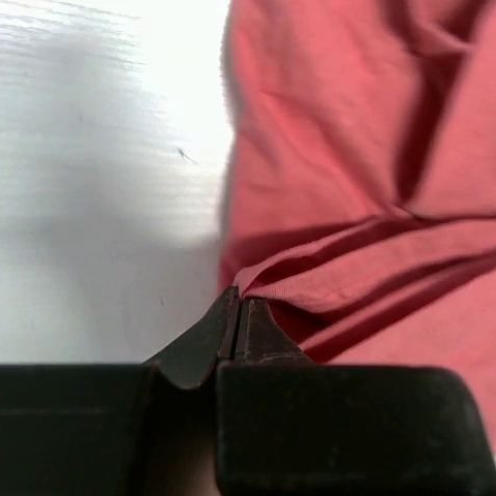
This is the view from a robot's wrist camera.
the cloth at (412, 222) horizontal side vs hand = right
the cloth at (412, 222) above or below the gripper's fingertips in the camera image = above
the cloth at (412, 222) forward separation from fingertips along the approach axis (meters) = 0.04
